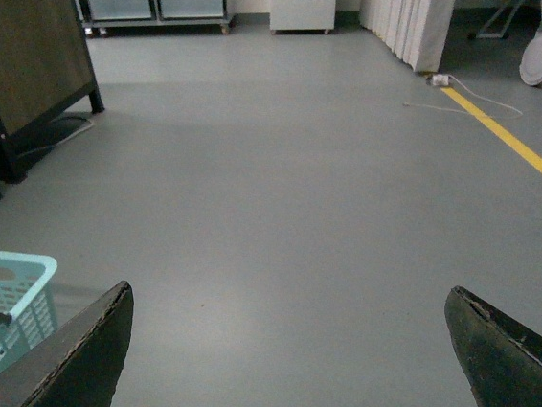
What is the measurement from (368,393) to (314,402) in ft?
0.298

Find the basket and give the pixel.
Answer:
(9, 270)

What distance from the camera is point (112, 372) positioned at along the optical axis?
0.084 meters

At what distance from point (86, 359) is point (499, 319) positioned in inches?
3.44

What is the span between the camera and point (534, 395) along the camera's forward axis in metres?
0.073

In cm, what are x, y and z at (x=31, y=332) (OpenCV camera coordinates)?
(-37.3, 20.1, 57.0)

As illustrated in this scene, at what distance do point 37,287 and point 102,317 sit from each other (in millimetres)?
583

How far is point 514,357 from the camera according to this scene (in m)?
0.077

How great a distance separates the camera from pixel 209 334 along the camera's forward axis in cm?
72.2

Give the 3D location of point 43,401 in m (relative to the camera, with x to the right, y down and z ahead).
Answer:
(-0.038, 0.034, 0.062)

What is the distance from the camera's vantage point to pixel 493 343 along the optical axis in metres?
0.082

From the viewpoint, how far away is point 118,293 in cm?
8.8

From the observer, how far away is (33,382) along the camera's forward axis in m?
0.063

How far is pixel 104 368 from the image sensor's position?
8.1cm

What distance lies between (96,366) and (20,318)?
1.957 ft
